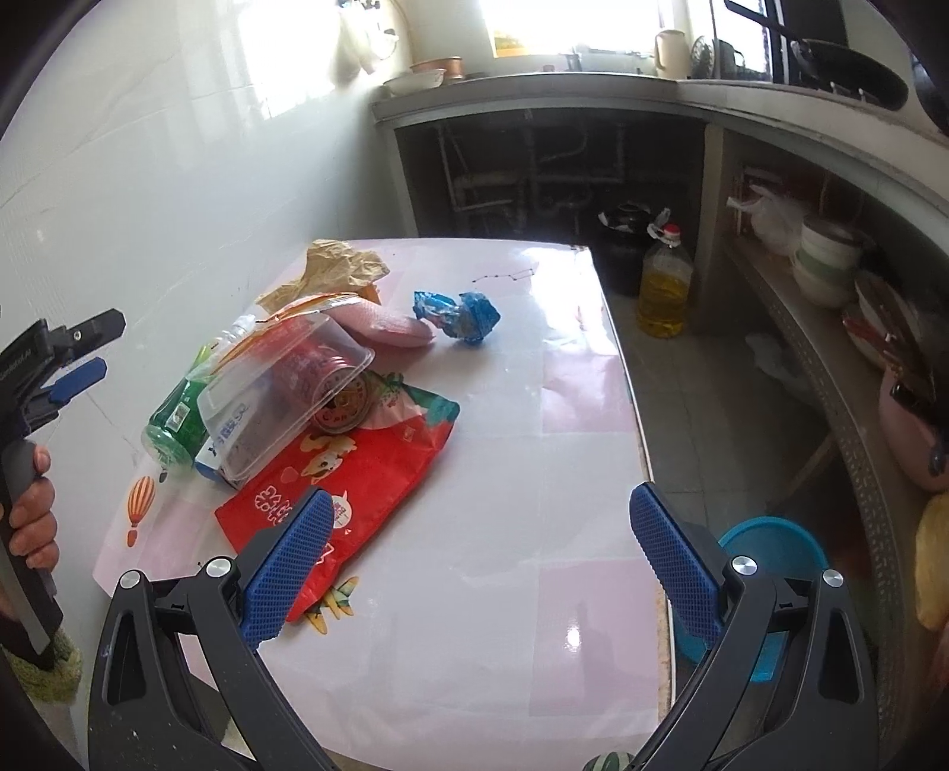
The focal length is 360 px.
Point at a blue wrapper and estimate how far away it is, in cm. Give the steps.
Position in the image: (460, 314)
Edge pixels: (445, 334), (462, 293)
Size in pixels = sqrt((462 - 445)**2 + (334 - 293)**2) = 44 px
Physical size ~ 4.4 cm
Depth = focal length * physical size / size in pixels = 360 * 4.4 / 44 = 36.0 cm
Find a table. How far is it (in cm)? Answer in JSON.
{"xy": [505, 475], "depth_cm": 25.3}
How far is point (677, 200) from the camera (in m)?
1.154
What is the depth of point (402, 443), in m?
0.278
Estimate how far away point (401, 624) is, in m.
0.185
